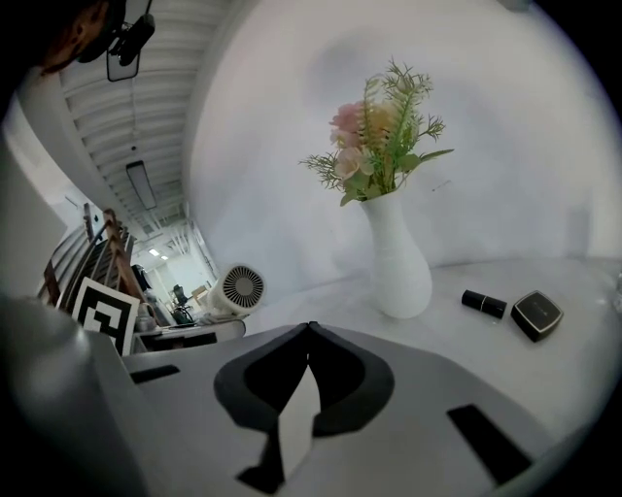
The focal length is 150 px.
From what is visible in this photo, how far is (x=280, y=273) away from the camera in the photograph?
775 millimetres

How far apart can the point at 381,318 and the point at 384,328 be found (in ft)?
0.07

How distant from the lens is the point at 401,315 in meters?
0.20

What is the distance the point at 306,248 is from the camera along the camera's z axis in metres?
0.56

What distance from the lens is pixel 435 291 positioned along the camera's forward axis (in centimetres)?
22.2

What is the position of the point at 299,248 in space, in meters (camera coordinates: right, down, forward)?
(-0.046, -0.009, 0.583)

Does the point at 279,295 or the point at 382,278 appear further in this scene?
the point at 279,295

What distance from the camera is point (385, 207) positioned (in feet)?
0.56

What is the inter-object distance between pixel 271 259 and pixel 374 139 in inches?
28.76

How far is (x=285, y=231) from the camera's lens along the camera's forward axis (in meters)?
0.60

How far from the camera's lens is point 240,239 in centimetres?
95.2

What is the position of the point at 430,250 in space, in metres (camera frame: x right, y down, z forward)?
(0.278, 0.001, 0.290)

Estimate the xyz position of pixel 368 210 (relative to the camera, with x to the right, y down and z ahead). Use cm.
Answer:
(7.7, -5.4, 18.6)

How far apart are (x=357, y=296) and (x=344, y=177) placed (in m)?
0.27

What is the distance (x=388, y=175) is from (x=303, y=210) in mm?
362

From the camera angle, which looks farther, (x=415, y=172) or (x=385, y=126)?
(x=415, y=172)

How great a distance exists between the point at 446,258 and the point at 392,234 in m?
0.23

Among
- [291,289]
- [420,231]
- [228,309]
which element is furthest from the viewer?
[291,289]

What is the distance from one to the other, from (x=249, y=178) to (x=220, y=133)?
39.8 centimetres

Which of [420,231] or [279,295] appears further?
[279,295]

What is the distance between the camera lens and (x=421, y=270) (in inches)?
7.08

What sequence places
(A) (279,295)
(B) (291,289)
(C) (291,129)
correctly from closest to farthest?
(C) (291,129) < (B) (291,289) < (A) (279,295)

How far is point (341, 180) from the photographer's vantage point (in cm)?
15.3
